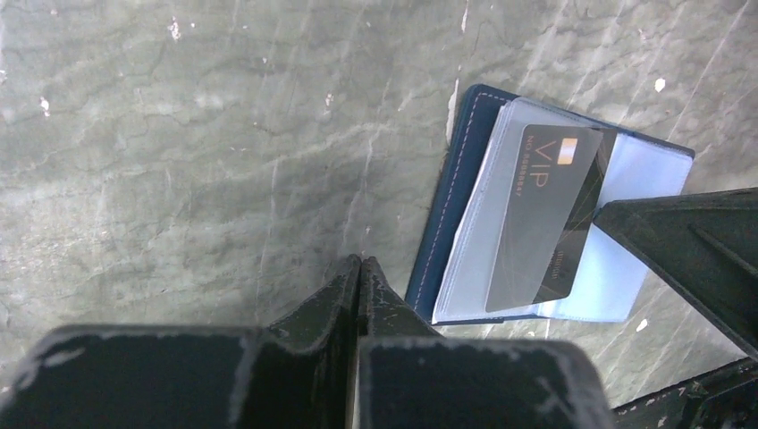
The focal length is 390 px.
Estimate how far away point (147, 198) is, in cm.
11.6
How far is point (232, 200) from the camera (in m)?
0.127
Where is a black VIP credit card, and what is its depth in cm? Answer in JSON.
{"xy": [564, 152], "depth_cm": 16.0}
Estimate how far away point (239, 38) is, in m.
0.112
